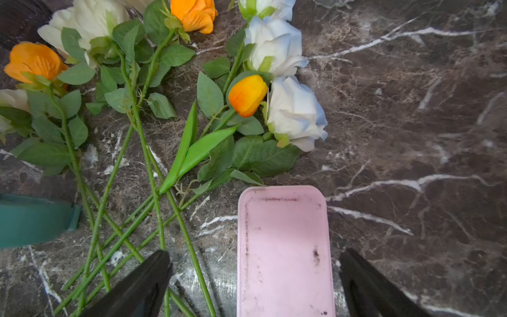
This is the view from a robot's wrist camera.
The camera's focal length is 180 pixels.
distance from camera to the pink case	176 mm
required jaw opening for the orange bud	34 mm
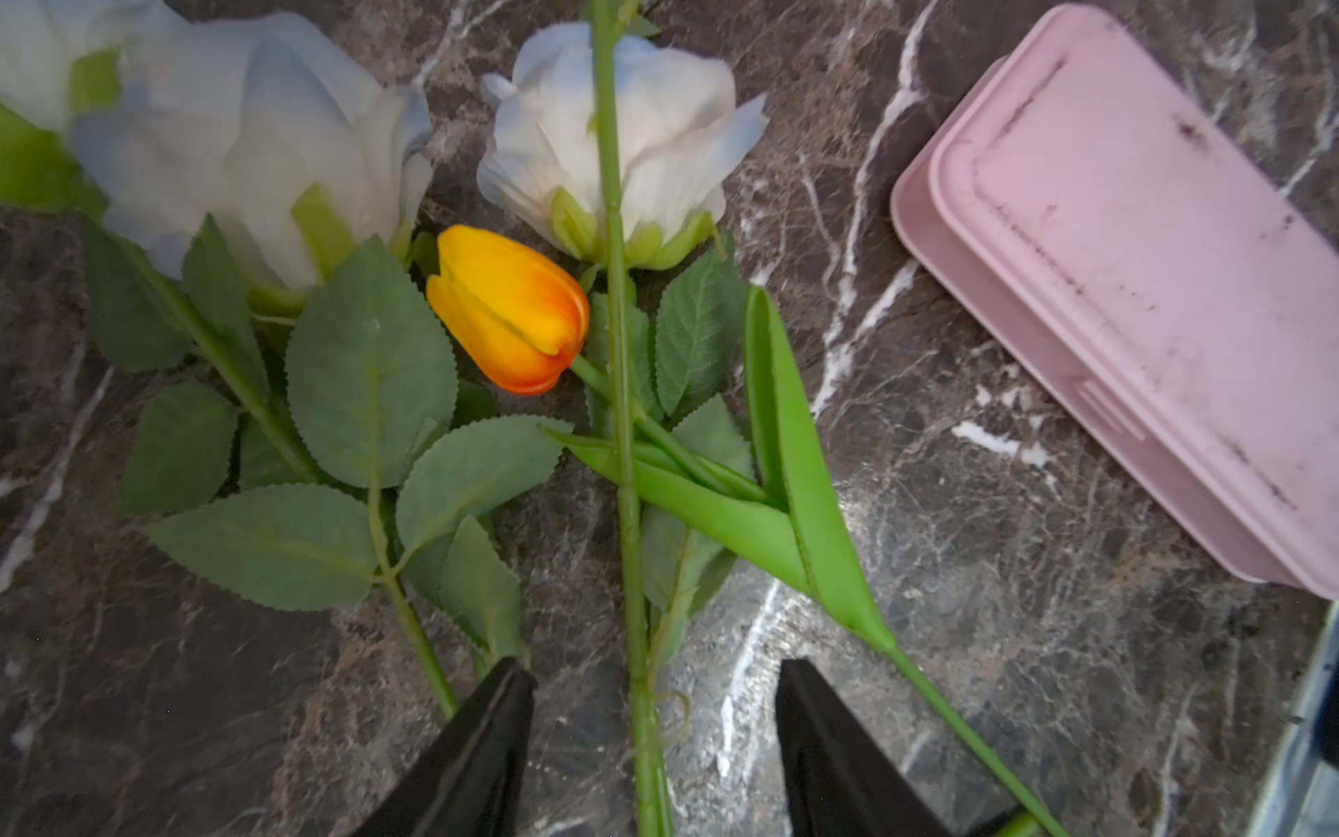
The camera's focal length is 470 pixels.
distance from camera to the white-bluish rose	118 mm
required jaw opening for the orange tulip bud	41 mm
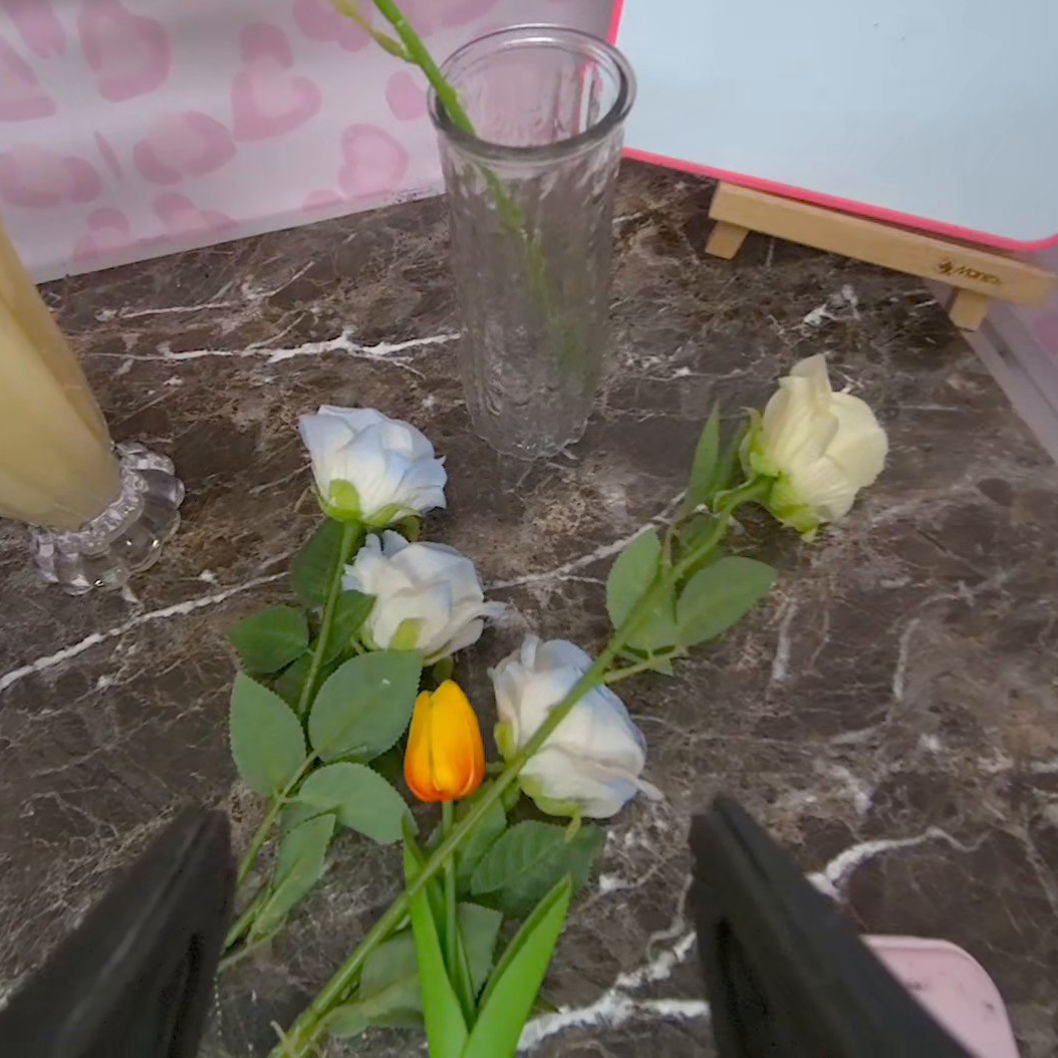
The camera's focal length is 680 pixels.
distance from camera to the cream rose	326 mm
